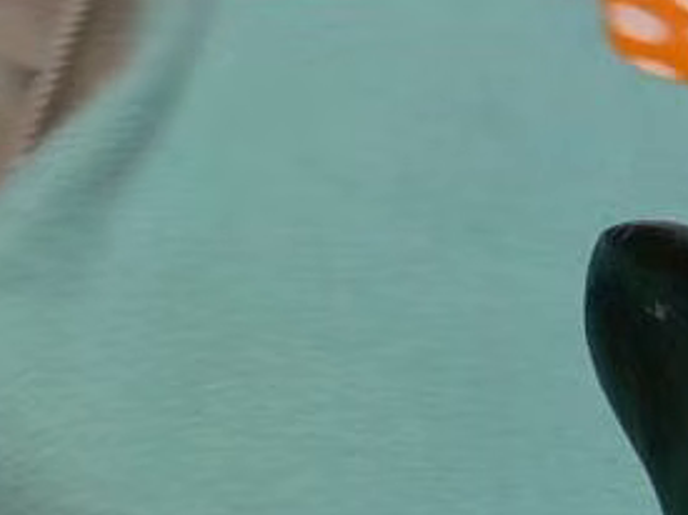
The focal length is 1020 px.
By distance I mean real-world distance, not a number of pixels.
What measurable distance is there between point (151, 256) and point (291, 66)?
0.274 ft

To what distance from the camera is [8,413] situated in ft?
0.647

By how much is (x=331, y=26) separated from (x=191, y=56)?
0.049 metres

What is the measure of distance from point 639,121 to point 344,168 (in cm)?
10.1

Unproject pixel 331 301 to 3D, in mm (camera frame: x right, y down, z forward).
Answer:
(-3, 10, 238)

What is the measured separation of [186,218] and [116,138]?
0.085 feet

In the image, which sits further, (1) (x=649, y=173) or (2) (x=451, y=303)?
(1) (x=649, y=173)

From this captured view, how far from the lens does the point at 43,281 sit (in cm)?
21.4

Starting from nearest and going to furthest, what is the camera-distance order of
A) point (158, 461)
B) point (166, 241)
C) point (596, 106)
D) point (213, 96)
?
point (158, 461) → point (166, 241) → point (213, 96) → point (596, 106)

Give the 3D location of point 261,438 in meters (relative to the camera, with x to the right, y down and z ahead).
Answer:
(-0.017, 0.037, 0.211)

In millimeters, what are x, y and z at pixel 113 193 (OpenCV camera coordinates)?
(-54, -15, 236)

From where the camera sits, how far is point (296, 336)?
229mm

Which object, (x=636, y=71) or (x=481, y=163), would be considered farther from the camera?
(x=636, y=71)

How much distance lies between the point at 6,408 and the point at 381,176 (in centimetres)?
11.6

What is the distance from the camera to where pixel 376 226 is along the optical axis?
25.7 centimetres

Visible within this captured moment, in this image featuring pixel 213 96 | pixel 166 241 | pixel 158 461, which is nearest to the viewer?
pixel 158 461

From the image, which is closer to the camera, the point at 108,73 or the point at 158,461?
the point at 158,461

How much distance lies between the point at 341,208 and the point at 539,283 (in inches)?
2.02

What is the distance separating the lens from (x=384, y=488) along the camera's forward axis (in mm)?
213

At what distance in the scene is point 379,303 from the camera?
0.241 m

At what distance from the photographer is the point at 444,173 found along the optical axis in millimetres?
276

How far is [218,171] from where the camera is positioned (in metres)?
0.253

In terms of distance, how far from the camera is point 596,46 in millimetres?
335
